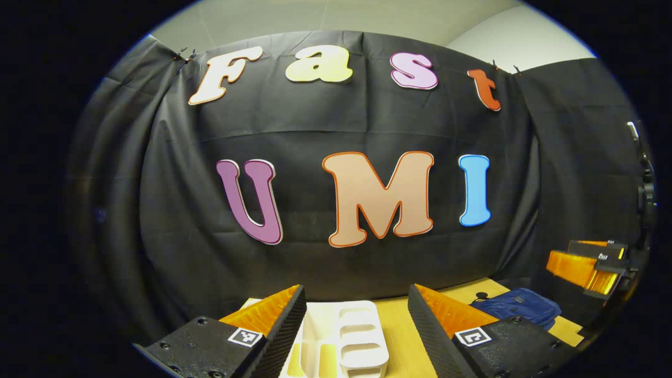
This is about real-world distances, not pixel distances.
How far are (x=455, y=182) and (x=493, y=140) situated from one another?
0.933 ft

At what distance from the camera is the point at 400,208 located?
0.573m

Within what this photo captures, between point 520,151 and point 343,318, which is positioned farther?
point 520,151

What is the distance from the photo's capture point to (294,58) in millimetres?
609

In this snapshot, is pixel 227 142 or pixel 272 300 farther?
pixel 227 142

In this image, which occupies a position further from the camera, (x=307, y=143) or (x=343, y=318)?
(x=307, y=143)

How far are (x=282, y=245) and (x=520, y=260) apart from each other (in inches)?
39.27

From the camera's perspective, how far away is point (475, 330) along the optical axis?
5.5cm

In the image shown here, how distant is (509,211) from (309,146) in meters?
0.808

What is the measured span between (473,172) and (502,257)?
0.442 metres

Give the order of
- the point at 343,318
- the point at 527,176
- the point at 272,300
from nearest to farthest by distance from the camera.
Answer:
the point at 272,300
the point at 343,318
the point at 527,176

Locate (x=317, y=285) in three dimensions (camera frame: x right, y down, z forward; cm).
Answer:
(-7.2, 36.9, 60.5)

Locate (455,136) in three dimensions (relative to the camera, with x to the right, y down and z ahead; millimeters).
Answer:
(406, -218, 584)

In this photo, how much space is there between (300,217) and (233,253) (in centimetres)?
31.3

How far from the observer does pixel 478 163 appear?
583 millimetres

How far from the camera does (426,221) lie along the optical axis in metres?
0.575

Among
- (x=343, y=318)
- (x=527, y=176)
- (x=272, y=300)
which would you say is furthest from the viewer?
(x=527, y=176)

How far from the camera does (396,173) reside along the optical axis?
568 mm

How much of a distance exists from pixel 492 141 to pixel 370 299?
82.2cm

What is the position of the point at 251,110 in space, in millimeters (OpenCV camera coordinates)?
(-297, -309, 602)

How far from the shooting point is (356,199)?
0.568 metres

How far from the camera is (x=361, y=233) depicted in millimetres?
576

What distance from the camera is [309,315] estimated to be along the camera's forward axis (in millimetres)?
401
